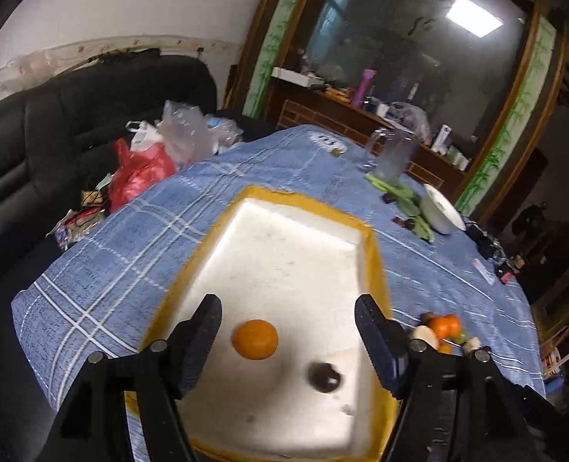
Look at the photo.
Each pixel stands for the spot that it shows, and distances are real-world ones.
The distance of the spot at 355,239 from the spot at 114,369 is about 32 centimeters.
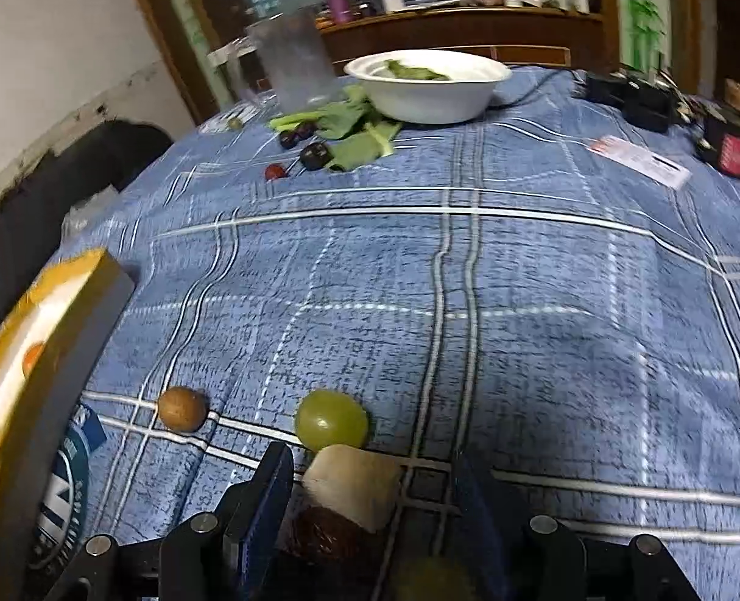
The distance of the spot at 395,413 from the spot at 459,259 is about 8 centimeters.
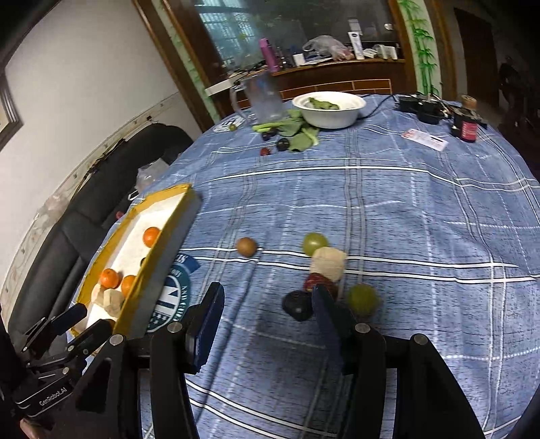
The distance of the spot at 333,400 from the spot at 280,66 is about 133 centimeters.
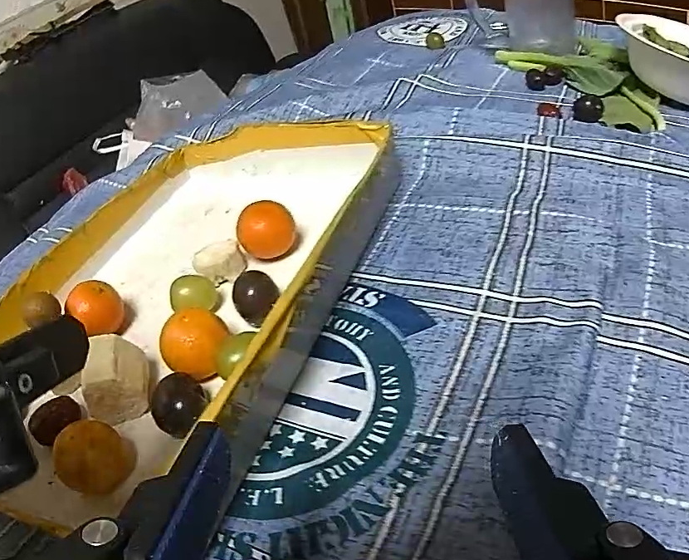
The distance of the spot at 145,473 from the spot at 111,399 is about 4 centimeters.
